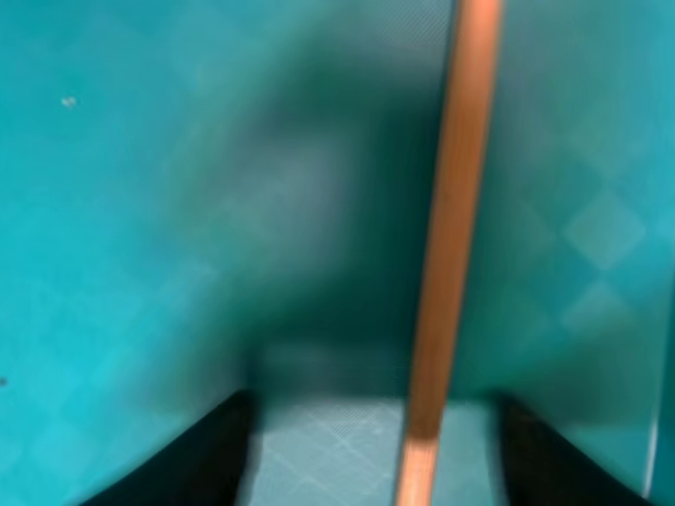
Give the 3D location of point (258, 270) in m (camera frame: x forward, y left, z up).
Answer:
(0.094, 0.016, -0.004)

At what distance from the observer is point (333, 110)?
85 mm

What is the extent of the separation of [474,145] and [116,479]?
107 mm

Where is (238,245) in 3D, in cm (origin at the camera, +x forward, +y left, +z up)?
(9.3, 1.9, 0.2)

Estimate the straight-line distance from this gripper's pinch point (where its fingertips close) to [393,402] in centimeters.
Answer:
0.5

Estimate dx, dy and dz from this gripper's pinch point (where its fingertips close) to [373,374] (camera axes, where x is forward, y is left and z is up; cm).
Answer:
(0.1, 0.0, 0.8)

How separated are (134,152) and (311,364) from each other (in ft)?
0.179

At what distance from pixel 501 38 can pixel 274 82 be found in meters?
0.041

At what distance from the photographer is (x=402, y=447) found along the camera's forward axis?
3.82 inches

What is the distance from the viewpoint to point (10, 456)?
110 mm

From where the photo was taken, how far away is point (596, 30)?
7.5 cm

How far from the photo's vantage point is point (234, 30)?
84 mm

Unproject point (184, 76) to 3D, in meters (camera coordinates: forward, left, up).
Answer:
(0.086, 0.028, 0.032)

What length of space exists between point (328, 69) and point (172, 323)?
2.36 inches

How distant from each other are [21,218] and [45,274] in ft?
0.039

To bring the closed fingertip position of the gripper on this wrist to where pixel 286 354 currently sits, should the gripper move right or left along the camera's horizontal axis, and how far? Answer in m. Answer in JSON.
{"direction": "left", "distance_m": 0.018}

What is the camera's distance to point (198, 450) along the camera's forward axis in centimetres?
7.0

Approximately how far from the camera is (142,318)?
0.099 metres

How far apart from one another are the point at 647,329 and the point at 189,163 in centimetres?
9.7

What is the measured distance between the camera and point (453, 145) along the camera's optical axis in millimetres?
78

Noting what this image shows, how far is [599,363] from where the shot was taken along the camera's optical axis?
0.296 feet
